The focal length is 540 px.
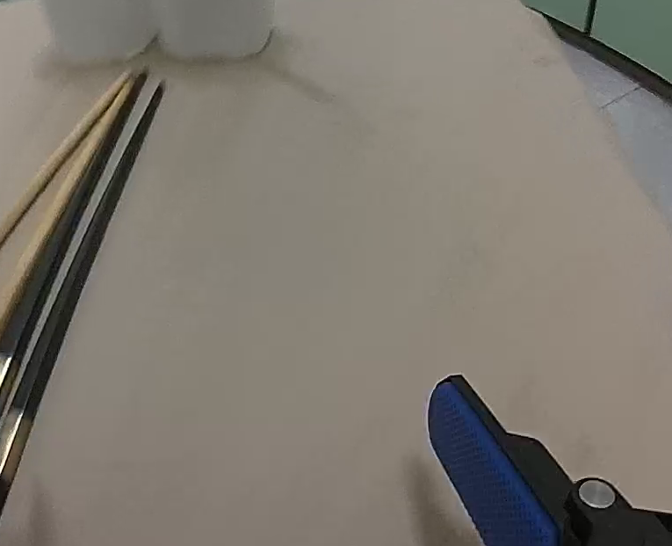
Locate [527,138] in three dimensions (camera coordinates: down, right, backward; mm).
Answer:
(-61, 94, -242)

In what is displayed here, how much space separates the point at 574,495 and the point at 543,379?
0.086m

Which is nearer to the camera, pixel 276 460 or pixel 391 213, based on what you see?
pixel 276 460

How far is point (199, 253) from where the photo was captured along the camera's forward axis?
0.619 feet

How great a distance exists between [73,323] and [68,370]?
19 mm

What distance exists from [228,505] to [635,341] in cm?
14.0

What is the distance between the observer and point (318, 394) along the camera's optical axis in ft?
0.504

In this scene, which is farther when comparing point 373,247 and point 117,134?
point 117,134

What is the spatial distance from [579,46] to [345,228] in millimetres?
1622

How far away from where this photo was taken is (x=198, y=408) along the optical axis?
0.486 ft

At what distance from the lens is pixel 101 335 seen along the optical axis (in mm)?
163

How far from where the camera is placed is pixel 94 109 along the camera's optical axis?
9.89 inches

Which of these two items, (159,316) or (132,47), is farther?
(132,47)

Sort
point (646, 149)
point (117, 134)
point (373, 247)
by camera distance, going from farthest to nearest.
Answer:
point (646, 149)
point (117, 134)
point (373, 247)

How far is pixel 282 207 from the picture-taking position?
205 mm

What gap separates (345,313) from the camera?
173 millimetres

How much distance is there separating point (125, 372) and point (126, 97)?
0.555ft

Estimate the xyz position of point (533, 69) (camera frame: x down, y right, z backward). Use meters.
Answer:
(-0.115, 0.123, -0.291)

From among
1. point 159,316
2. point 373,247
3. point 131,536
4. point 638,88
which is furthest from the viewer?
point 638,88

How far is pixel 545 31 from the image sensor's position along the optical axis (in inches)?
13.16

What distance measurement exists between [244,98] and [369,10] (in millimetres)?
143

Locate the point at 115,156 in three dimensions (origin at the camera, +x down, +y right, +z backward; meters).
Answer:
(-0.053, -0.099, -0.227)

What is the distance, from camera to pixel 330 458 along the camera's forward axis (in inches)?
5.53
